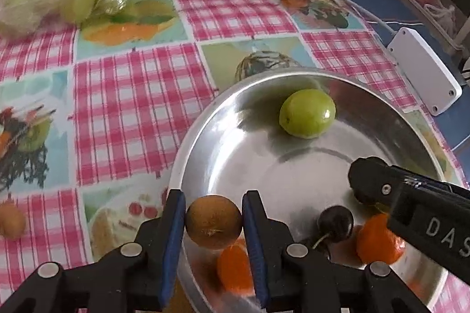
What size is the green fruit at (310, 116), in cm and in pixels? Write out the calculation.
Actual size ≈ 4.0 cm
Edge pixels: (289, 95), (325, 131)
Apparent size = √((325 - 289)² + (131 - 95)²) = 51 px
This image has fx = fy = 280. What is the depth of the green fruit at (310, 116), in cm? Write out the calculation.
Depth = focal length · actual size / apparent size = 280 · 4.0 / 51 = 22.0 cm
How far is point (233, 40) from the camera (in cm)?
27.6
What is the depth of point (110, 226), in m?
0.17
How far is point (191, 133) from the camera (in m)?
0.18
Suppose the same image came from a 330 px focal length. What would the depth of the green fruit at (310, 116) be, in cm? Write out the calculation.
Depth = focal length · actual size / apparent size = 330 · 4.0 / 51 = 25.9 cm
